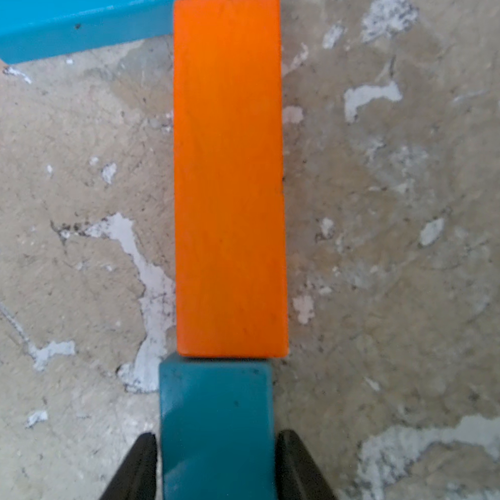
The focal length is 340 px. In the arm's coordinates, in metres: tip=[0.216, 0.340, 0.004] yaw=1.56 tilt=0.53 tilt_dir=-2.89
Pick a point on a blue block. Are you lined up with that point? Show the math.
Blue block: at (215, 396)
Spot straight below the gripper: (215, 452)
Error right in the picture ≈ 0.002 m
Error up in the picture ≈ 0.018 m
Picture right, in the arm's axes = (cos(yaw), sin(yaw)) = (cos(1.56), sin(1.56)) = (0.011, 1.000)
Picture up, in the arm's axes = (-sin(yaw), cos(yaw)) = (-1.000, 0.011)
Move = error right * picture right + error up * picture up = 0.002 * (0.011, 1.000) + 0.018 * (-1.000, 0.011) = (-0.018, 0.002) m
Target = tip + move = (0.216, 0.340) + (-0.018, 0.002) = (0.198, 0.342) m
Length of the move = sqrt((-0.018)^2 + 0.002^2) = 0.018 m
Lined up (within 0.02 m)? 0.018 < 0.02, so yes
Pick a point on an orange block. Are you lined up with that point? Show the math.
Orange block: at (232, 286)
Spot straight below the gripper: (215, 452)
Error right in the picture ≈ 0.006 m
Error up in the picture ≈ 0.043 m
Picture right, in the arm's axes = (cos(yaw), sin(yaw)) = (cos(1.56), sin(1.56)) = (0.011, 1.000)
Picture up, in the arm's axes = (-sin(yaw), cos(yaw)) = (-1.000, 0.011)
Move = error right * picture right + error up * picture up = 0.006 * (0.011, 1.000) + 0.043 * (-1.000, 0.011) = (-0.043, 0.006) m
Target = tip + move = (0.216, 0.340) + (-0.043, 0.006) = (0.173, 0.346) m
Length of the move = sqrt((-0.043)^2 + 0.006^2) = 0.043 m
Lined up (within 0.02 m)? 0.043 >= 0.02, so no
